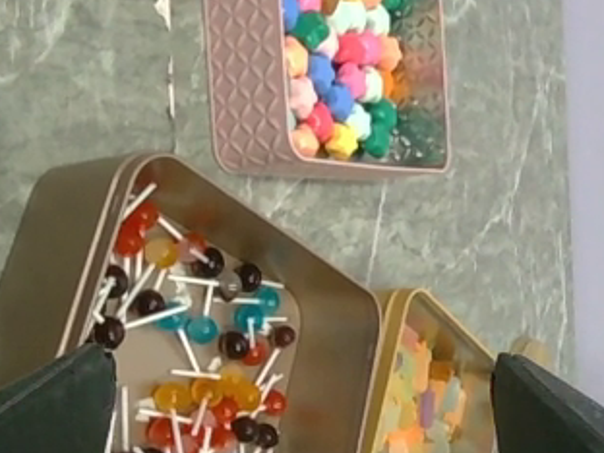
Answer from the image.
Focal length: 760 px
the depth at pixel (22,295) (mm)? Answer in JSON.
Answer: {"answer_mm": 284}
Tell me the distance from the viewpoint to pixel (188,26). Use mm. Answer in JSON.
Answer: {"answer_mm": 389}
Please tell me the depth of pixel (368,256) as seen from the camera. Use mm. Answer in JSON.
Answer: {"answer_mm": 509}
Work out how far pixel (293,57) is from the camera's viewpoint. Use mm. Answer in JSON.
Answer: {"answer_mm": 428}
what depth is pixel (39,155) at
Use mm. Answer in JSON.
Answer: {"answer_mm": 317}
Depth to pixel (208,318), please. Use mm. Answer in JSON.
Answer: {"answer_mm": 370}
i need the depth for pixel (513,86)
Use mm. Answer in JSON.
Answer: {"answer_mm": 732}
